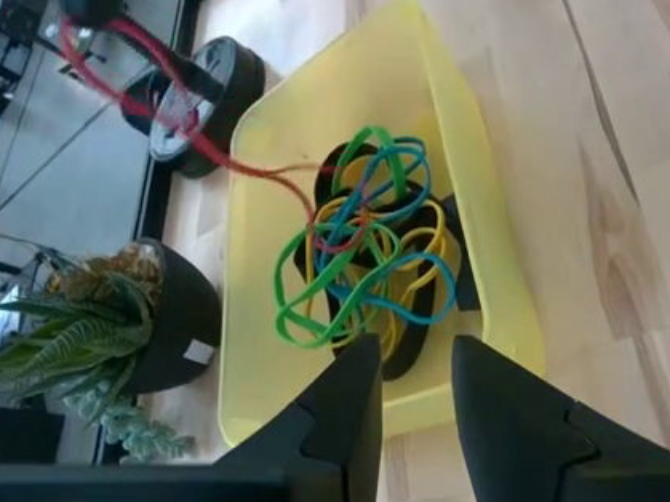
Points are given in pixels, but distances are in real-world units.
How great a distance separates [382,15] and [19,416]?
2610mm

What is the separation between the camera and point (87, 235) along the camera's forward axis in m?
2.981

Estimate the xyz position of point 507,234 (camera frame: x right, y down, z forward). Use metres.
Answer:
(0.074, -0.007, 0.216)

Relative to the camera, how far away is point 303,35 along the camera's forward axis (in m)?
0.423

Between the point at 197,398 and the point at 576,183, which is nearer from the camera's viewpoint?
the point at 576,183

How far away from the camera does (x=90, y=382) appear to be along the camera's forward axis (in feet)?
0.932

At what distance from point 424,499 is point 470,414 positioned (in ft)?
0.483

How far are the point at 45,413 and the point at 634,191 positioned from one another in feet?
8.887

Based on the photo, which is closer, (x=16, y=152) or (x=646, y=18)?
(x=646, y=18)

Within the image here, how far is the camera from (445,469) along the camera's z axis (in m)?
0.210

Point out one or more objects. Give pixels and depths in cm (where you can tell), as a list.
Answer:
- translucent-yellow bin (496,215)
- small potted plant (95,334): 27.8 cm

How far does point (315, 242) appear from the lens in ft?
0.854

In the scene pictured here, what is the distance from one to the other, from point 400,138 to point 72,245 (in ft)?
10.416

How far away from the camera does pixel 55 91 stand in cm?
450.1

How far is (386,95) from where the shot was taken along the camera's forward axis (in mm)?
289

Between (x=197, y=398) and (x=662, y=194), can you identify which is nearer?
(x=662, y=194)

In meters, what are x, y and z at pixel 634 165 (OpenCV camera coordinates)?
(0.120, -0.035, 0.201)

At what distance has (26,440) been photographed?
227.4 centimetres
